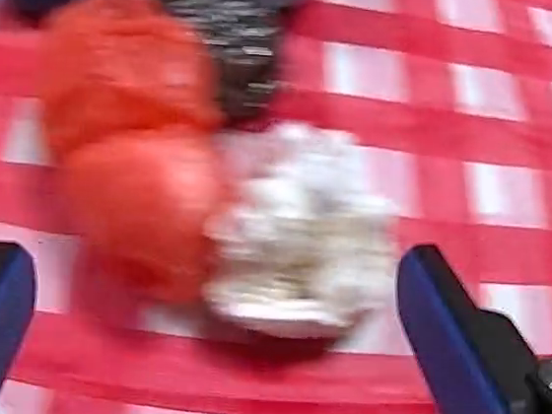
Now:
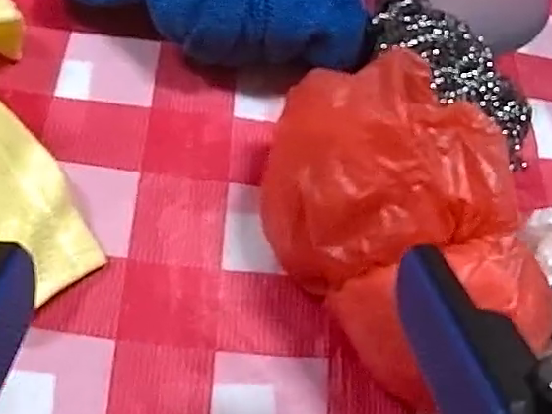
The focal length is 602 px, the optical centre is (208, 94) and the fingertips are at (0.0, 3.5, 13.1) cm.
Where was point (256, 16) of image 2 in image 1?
out of view
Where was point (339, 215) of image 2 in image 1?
[54, 107]
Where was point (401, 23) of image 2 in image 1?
out of view
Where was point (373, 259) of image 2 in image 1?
[71, 141]
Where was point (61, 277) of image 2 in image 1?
out of view
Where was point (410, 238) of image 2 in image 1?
[97, 123]
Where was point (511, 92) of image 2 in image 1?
[256, 22]
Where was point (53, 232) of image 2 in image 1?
out of view
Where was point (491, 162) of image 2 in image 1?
[178, 65]
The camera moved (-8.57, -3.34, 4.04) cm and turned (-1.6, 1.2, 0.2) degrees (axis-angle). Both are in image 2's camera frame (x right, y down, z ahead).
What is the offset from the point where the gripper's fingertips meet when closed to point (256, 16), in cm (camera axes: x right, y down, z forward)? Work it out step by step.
Match in image 1: out of view, so can't triangulate
Depth by eye ~ 19.7 cm
Right of the camera = (x - centre x) * depth / focal length = (256 - 208) * 19.7 / 602 = 1.6 cm
Down from the camera = (y - centre y) * depth / focal length = (16 - 94) * 19.7 / 602 = -2.6 cm
From the fingertips = (right, down, depth) - fingertips = (1.6, -2.6, 19.7) - (0.0, 3.5, 13.1) = (1.6, -6.1, 6.6) cm
Between the fingers? no
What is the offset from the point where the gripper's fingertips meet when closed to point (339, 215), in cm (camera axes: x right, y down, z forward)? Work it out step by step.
Match in image 1: (54, 107)
Lens distortion: small
Corrected for the turn = (54, 107) rotated by (1.6, -1.2, -0.2) degrees = (41, 91)
Parallax in x = 41 - 339 = -298 px
Pixels from centre = 41 - 208 = -167 px
Depth = (focal length * move right - pixels from centre * move ahead) / parallax = (602 * (-8.57) - (-167) * 4.04) / (-298) = (-5159.14 - (-674.68)) / (-298) = -4484.46 / (-298) = 15.0 cm
Right of the camera ~ 3.4 cm
Down from the camera ~ 3.1 cm
From the fingertips = (right, down, depth) - fingertips = (3.4, 3.1, 15.0) - (0.0, 3.5, 13.1) = (3.4, -0.4, 1.9) cm
Between the fingers? no
